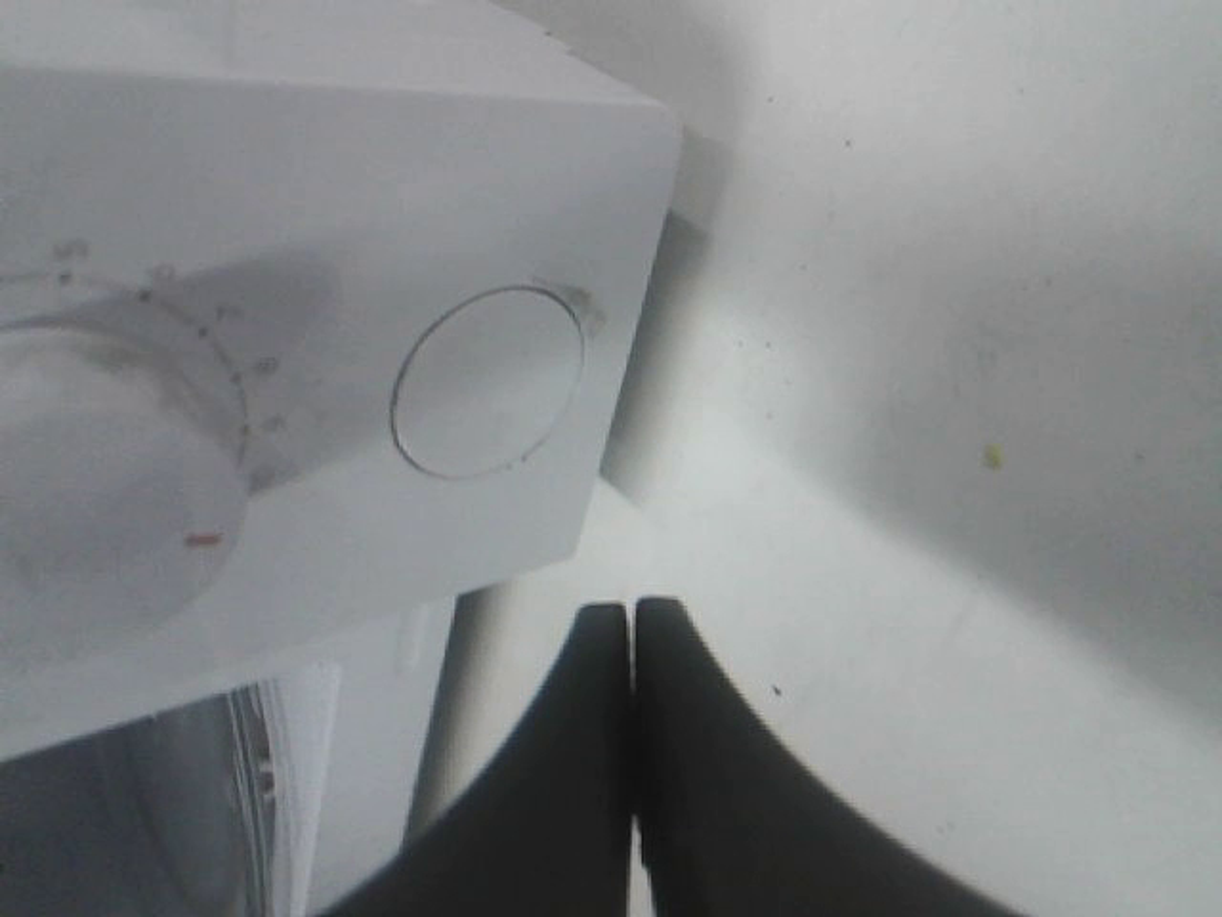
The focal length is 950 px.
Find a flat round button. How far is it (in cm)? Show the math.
Pixel: (491, 379)
Opposite edges: (419, 469), (555, 299)
Span in pixels = sqrt((555 - 419)^2 + (469 - 299)^2) = 218 px
Actual span: about 3.2 cm
Distance from the camera = focal length * actual span / span in pixels = 950 * 3.2 / 218 = 13.9 cm
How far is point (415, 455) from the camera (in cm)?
14.1
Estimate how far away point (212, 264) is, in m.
0.108
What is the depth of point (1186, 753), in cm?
11.0
